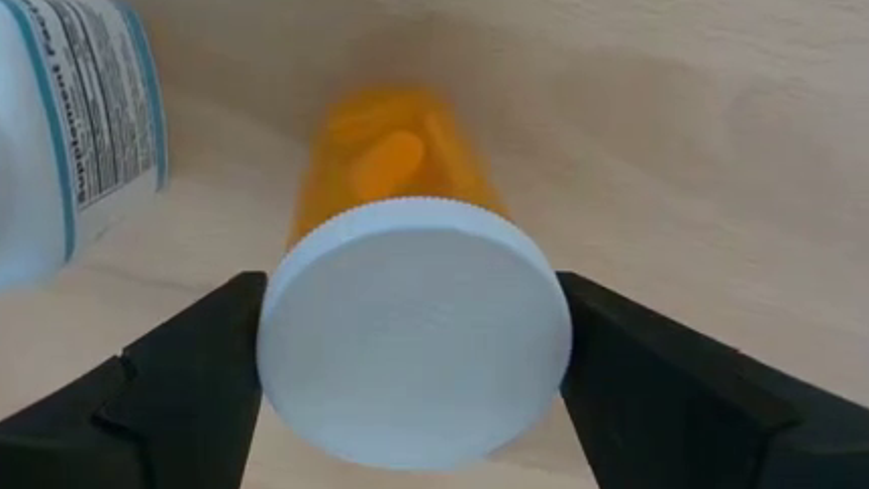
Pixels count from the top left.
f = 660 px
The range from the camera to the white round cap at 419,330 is 8.8 centimeters.
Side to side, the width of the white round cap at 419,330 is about 4.3 centimeters.
